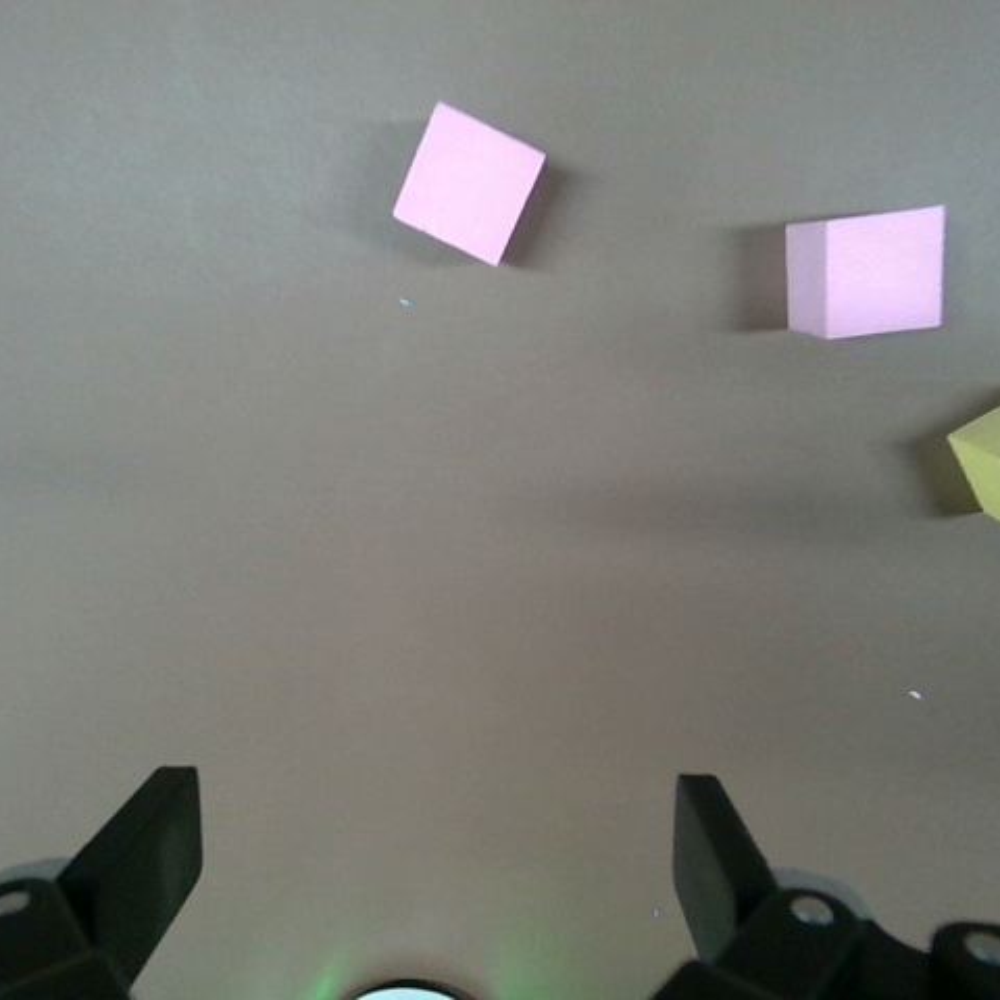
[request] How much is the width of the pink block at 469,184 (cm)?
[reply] My estimate is 6.0 centimetres.
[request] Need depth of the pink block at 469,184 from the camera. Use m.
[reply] 0.405 metres.
